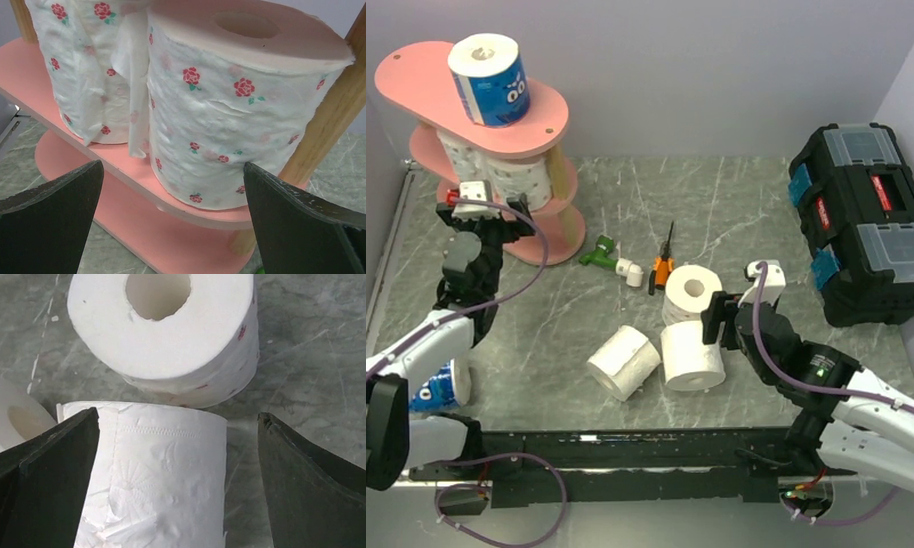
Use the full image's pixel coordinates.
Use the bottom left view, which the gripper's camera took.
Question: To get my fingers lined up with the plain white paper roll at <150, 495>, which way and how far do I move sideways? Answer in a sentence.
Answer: The lateral offset of the plain white paper roll at <150, 495> from the gripper fingertips is 1.5 centimeters left.

